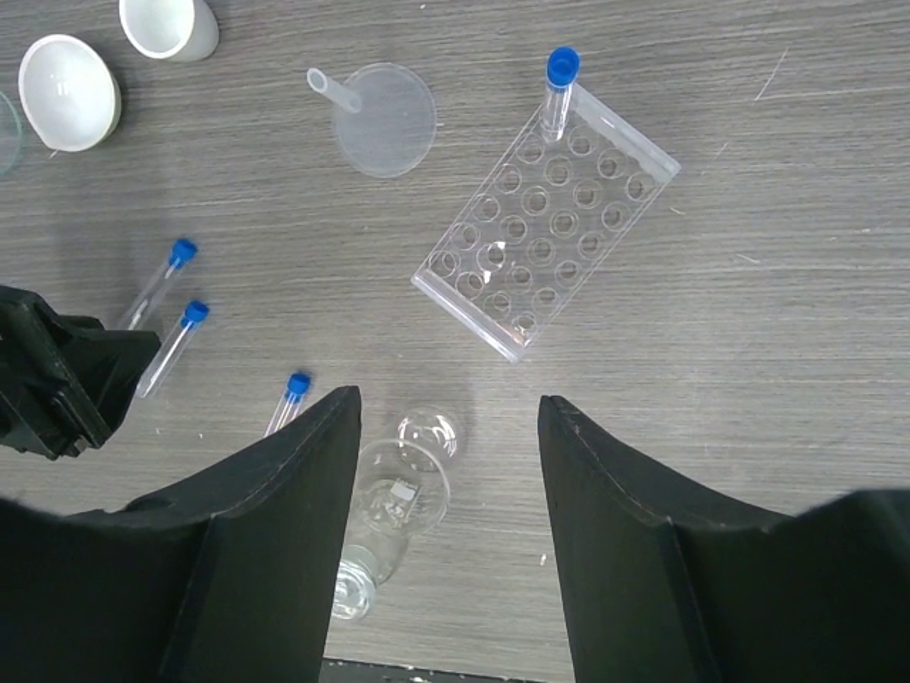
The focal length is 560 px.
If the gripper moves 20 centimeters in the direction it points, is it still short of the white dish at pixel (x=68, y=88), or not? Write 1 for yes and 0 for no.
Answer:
1
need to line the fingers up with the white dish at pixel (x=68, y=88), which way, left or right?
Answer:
left
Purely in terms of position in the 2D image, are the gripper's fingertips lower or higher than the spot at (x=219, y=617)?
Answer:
higher
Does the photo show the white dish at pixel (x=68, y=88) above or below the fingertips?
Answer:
above
